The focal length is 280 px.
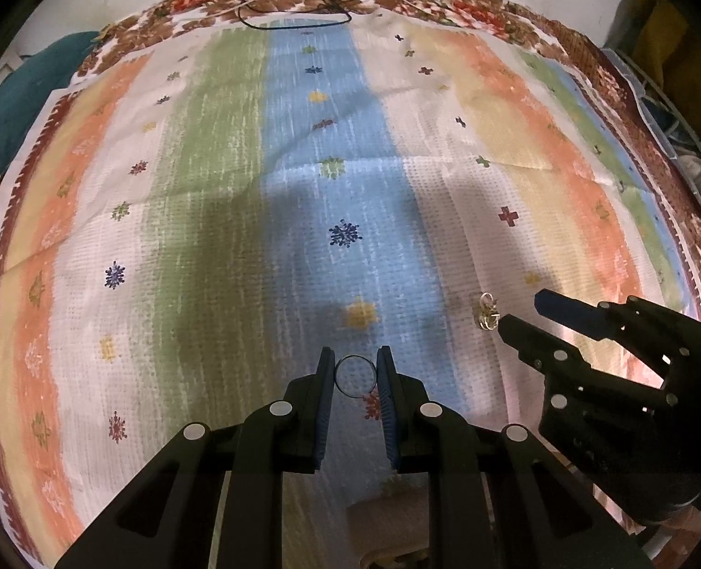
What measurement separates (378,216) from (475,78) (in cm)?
30.9

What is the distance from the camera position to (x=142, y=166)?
202mm

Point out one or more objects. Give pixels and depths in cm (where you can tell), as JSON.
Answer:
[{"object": "wooden box", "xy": [391, 531]}, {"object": "thin silver ring", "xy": [356, 382]}, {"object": "striped cloth", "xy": [211, 191], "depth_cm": 20.0}]

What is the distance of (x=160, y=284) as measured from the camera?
0.170 meters

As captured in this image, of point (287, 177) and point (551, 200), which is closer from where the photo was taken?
point (287, 177)

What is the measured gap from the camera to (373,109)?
9.45 inches

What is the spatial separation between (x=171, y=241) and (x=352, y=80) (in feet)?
0.832

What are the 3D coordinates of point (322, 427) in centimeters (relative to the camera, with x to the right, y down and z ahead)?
(-0.8, 4.2, 7.5)

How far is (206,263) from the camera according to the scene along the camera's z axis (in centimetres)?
18.0

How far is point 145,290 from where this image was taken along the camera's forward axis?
0.547ft

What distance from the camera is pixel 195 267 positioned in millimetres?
178

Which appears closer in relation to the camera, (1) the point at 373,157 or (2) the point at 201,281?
(2) the point at 201,281

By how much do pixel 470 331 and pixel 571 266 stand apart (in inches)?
5.45

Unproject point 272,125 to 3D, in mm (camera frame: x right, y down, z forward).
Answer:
(-73, -148, 227)

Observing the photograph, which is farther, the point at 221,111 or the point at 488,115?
the point at 488,115

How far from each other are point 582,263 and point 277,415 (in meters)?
0.295

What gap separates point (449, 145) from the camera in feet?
0.765

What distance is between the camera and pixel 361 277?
0.619ft
